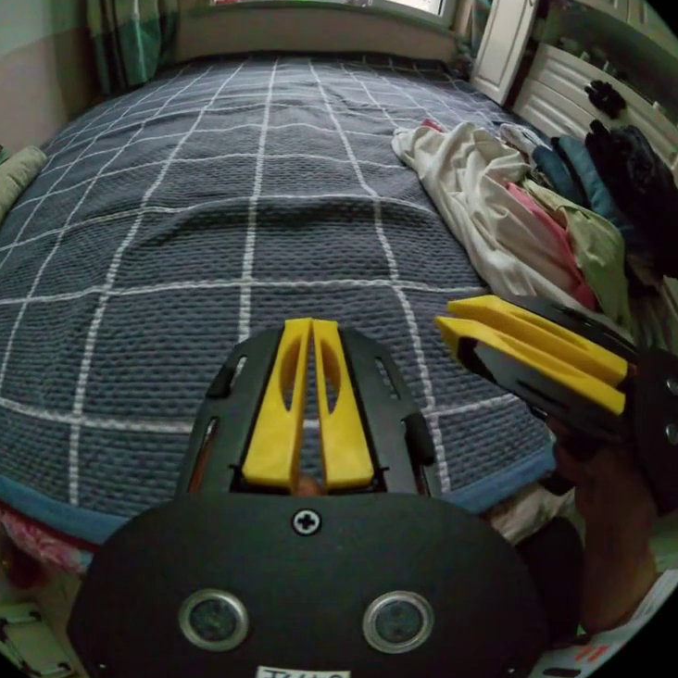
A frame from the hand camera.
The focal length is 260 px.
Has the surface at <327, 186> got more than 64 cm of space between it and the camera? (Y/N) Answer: N
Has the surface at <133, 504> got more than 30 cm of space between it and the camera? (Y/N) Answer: N
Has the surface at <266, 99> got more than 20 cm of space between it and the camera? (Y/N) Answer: Y
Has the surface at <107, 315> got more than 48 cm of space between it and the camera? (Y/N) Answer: N
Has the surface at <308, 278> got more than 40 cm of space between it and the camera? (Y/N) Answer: N
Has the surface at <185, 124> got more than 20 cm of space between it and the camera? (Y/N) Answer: Y
